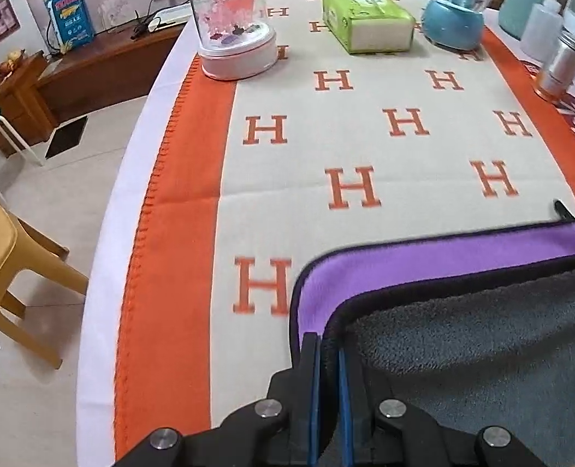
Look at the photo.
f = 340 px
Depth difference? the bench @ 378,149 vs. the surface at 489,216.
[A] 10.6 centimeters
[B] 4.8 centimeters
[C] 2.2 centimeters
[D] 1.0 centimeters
B

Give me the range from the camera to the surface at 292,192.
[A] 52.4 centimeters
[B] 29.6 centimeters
B

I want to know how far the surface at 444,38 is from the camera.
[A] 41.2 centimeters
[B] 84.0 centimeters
A

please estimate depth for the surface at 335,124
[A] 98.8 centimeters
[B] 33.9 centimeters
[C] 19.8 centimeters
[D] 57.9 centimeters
B

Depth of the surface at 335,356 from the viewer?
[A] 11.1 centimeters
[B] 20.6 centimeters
A

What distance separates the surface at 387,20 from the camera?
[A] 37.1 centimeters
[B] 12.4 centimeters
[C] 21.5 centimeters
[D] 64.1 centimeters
A

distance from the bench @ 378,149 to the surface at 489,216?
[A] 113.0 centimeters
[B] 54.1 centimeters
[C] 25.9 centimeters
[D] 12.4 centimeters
D

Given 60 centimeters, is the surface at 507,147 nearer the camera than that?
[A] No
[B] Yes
B

